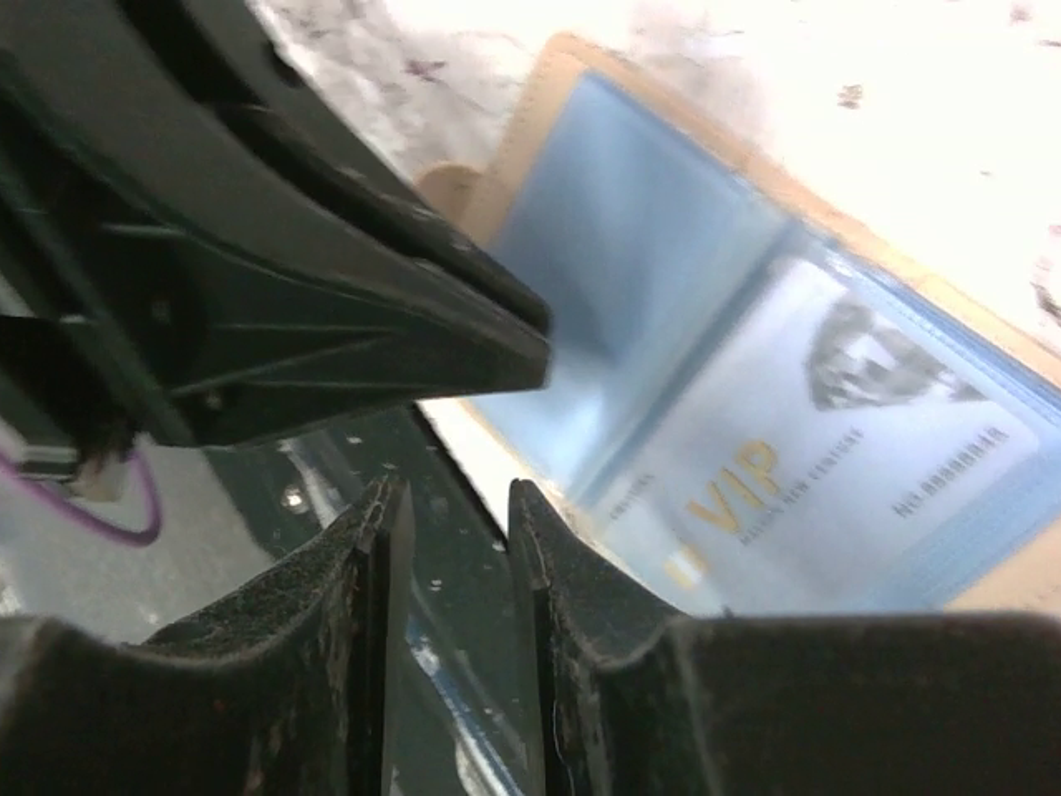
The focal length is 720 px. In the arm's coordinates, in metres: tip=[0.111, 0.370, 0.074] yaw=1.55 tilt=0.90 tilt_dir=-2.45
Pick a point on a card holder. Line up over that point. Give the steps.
Card holder: pixel (823, 448)
Spot straight below the gripper: (606, 429)
Gap right in the picture ≈ 0.055 m
Gap up in the picture ≈ 0.006 m, ignoring height (the point only appears below the landing spot because of the viewpoint)
Picture right, in the arm's axes = (cos(yaw), sin(yaw)) = (cos(1.55), sin(1.55)) = (0.021, 1.000)
Picture up, in the arm's axes = (-sin(yaw), cos(yaw)) = (-1.000, 0.021)
Move = gap right × picture right + gap up × picture up = 0.055 × (0.021, 1.000) + 0.006 × (-1.000, 0.021) = (-0.005, 0.055) m
New position = tip + move = (0.111, 0.370) + (-0.005, 0.055) = (0.106, 0.425) m
Distance to move = √((-0.005)² + 0.055²) = 0.055 m
Already lined up (within 0.02 m)? 0.055 ≥ 0.02, so no
